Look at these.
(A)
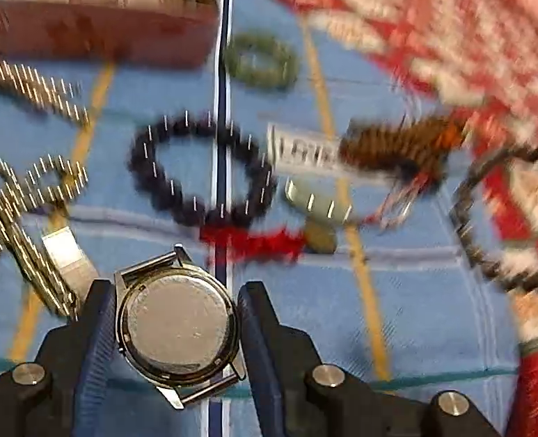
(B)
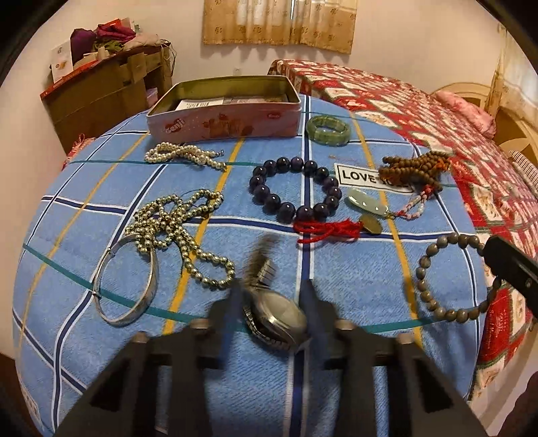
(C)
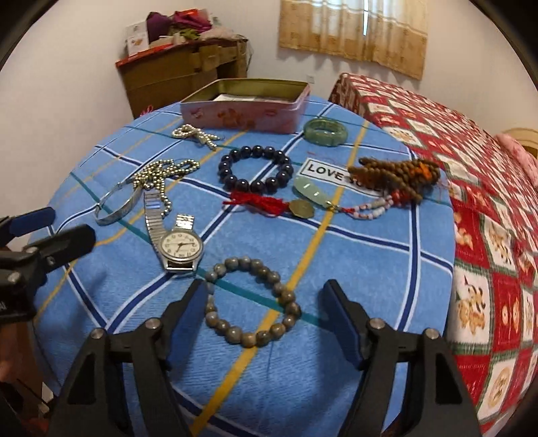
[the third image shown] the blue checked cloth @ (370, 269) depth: 12.6 centimeters
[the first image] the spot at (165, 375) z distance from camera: 10.8 centimeters
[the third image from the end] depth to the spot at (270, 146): 27.0 centimeters
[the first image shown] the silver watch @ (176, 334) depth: 10.9 centimeters
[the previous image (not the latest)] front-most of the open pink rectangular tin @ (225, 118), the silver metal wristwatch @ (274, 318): the silver metal wristwatch
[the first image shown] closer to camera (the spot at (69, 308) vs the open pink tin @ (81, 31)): the spot at (69, 308)
